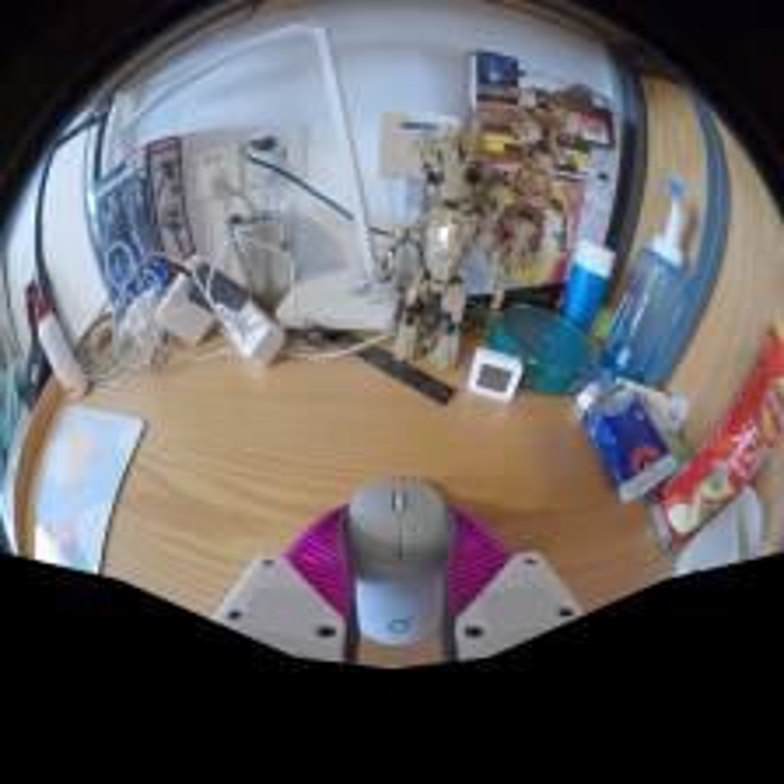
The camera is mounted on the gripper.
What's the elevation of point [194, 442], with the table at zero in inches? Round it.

0 inches.

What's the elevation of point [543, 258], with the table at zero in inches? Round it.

4 inches.

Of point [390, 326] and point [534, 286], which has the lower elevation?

Point [390, 326].

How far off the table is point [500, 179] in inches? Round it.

7 inches.

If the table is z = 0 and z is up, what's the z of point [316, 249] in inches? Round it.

2 inches.

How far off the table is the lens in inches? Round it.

8 inches.

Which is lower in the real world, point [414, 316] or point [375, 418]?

Point [375, 418].

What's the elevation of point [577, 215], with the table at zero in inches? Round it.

6 inches.

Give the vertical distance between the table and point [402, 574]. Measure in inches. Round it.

3 inches.

